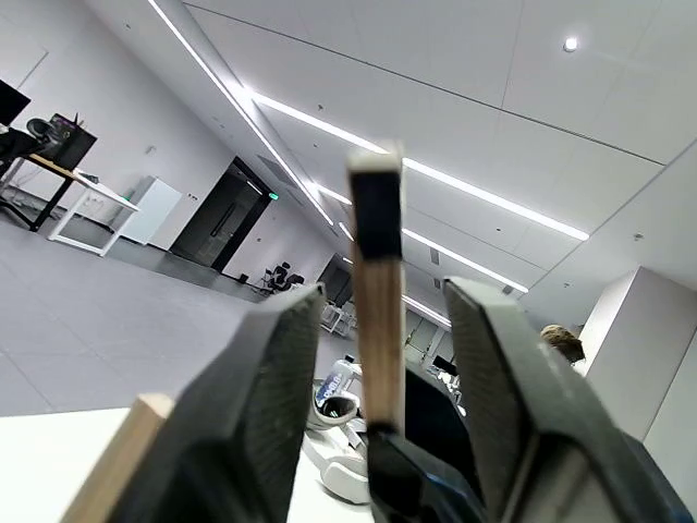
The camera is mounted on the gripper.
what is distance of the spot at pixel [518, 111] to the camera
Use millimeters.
2055 millimeters
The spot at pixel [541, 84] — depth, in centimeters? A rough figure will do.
184 centimeters
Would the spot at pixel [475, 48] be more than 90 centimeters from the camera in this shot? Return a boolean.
true
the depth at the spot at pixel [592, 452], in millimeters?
48 millimeters
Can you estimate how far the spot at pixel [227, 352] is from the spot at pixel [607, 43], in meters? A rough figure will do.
2.15 meters
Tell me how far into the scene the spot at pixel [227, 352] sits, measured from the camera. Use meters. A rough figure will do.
0.07 meters
